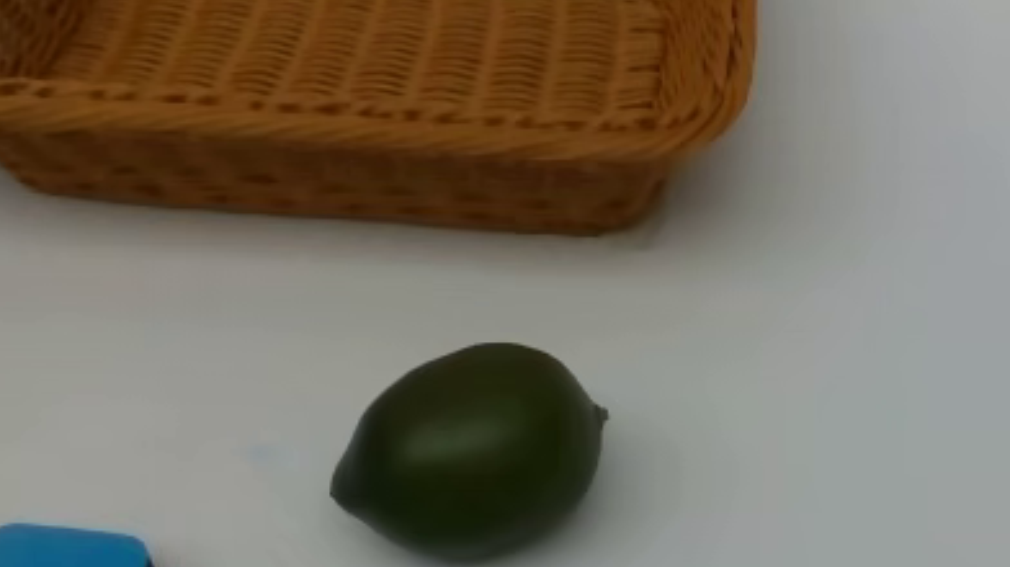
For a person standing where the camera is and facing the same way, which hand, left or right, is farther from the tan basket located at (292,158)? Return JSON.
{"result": "right"}
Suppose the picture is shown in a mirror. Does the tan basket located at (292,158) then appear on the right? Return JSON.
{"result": "yes"}
